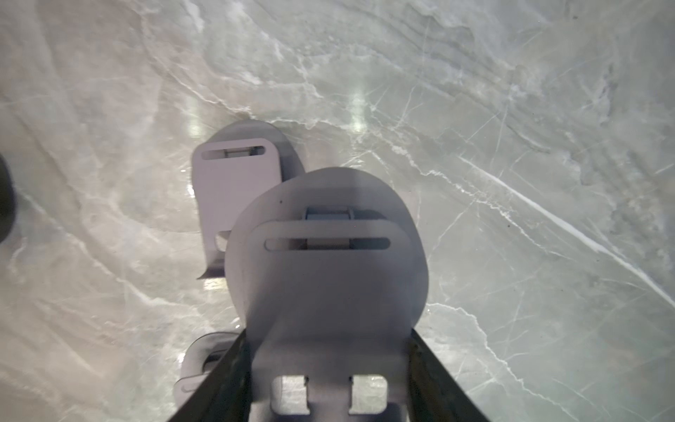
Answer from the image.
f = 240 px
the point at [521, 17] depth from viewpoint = 163 mm
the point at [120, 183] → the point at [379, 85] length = 208 mm
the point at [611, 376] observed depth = 184 mm
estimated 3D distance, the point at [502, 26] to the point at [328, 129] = 137 mm
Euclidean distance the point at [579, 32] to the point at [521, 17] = 41 mm
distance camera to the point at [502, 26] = 164 mm
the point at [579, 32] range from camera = 163 mm
